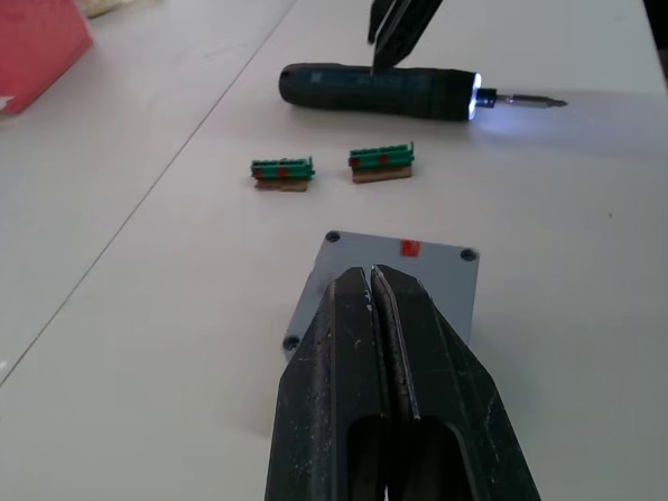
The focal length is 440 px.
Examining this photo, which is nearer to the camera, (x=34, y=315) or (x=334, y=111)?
(x=34, y=315)

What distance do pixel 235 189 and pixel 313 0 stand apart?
0.35m

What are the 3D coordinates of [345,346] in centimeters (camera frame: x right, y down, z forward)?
(0.2, 1.4, 6.5)

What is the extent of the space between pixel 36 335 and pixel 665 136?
458mm

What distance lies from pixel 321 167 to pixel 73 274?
19.7 cm

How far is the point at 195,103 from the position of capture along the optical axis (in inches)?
17.13

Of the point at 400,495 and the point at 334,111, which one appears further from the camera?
the point at 334,111

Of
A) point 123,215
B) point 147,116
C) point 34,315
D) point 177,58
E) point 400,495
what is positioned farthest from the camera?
point 177,58

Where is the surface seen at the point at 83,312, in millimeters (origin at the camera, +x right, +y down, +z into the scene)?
(-166, 41, 286)

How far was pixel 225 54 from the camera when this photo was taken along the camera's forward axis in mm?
494

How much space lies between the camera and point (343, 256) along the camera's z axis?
0.20 m

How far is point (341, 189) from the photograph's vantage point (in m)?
0.33

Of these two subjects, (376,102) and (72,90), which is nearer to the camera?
(376,102)

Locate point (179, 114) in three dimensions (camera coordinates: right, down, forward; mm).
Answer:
(-151, -133, 425)

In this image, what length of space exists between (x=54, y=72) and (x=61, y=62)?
0.02 m

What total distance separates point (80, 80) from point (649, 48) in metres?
0.59

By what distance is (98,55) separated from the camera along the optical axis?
53.8 centimetres

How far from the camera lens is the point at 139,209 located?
34.3cm

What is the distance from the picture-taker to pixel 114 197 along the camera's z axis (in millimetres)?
358

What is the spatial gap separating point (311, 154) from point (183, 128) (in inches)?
5.48

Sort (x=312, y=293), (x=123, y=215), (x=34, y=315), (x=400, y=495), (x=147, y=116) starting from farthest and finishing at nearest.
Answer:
(x=147, y=116) → (x=123, y=215) → (x=34, y=315) → (x=312, y=293) → (x=400, y=495)

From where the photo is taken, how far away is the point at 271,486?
53mm

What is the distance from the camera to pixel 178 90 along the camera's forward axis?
17.97 inches
